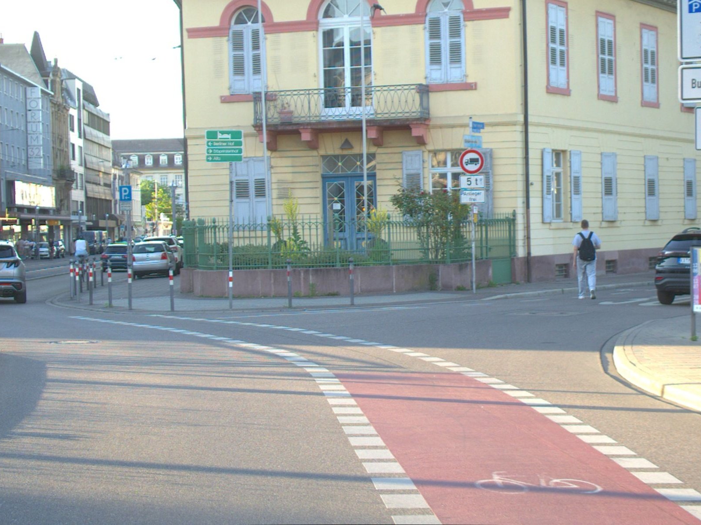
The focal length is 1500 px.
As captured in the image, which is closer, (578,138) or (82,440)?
(82,440)

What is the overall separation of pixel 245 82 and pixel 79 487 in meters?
33.1

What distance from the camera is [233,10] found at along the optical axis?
4213cm

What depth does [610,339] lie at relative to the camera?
23116 mm

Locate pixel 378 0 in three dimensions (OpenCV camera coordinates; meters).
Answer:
(0.75, -7.10, 40.93)

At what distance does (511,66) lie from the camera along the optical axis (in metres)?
40.0

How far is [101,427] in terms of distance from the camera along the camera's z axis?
1272 centimetres

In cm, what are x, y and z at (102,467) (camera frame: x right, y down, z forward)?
(-174, 143, 1056)

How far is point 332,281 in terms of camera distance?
113 ft

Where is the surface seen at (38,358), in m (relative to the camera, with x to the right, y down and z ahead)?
(-4.07, 1.25, 19.61)

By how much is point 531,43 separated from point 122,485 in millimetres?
31645

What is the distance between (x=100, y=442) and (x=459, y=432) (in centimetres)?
306

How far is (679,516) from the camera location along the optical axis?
28.9 feet

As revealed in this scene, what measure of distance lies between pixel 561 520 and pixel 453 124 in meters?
32.1

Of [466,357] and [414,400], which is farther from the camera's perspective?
[466,357]

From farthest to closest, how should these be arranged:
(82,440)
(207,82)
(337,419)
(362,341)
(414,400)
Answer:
(207,82) → (362,341) → (414,400) → (337,419) → (82,440)

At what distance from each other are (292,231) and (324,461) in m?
28.2

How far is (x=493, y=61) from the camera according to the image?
40156mm

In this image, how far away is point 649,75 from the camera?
154 ft

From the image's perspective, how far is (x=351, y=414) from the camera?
45.5ft

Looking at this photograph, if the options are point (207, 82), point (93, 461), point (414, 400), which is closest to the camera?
point (93, 461)

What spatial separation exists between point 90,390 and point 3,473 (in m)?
5.53
